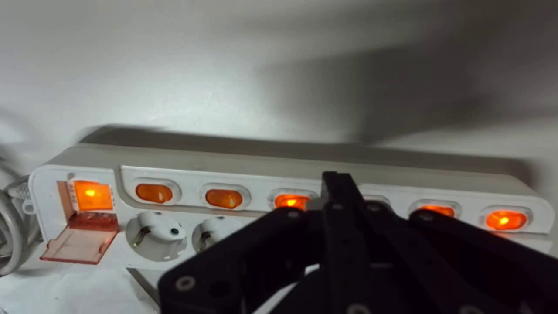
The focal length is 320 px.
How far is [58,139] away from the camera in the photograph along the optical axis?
0.22m

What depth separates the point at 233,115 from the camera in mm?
206

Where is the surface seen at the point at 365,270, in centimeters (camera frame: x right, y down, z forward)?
(2.2, 3.0, 8.5)

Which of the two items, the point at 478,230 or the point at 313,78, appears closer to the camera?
the point at 478,230

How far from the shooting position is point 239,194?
0.628 ft

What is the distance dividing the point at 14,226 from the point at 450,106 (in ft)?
1.00

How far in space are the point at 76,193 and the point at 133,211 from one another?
0.04 metres

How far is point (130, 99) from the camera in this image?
0.20 m

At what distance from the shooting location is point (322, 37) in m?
0.18

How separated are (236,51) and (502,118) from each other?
0.17 metres

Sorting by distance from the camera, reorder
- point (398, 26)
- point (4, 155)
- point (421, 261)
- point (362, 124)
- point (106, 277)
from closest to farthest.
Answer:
1. point (421, 261)
2. point (398, 26)
3. point (362, 124)
4. point (4, 155)
5. point (106, 277)

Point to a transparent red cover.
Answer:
[81, 244]

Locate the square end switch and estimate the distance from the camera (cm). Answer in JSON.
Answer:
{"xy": [93, 195], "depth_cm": 19.7}

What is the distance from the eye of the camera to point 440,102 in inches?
7.76

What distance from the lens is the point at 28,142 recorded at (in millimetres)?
222

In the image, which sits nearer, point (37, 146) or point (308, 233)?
point (308, 233)

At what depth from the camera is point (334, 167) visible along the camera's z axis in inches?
8.01

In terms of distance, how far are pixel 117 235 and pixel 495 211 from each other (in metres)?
0.23

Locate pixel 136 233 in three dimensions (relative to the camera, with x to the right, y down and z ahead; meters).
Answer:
(-0.097, 0.051, 0.215)
